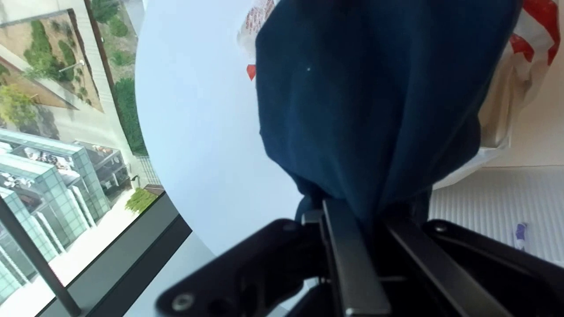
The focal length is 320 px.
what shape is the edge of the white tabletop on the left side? curved, like a round table
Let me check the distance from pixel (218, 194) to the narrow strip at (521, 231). 57.0 cm
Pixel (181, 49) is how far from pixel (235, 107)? 13.3 cm
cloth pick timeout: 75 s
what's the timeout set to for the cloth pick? 75 s
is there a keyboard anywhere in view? No, there's no keyboard in view.
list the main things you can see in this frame dark blue cloth, black gripper, white table, plastic bag, marker, window
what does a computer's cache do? It keeps frequently used data close at hand so it can be accessed faster.
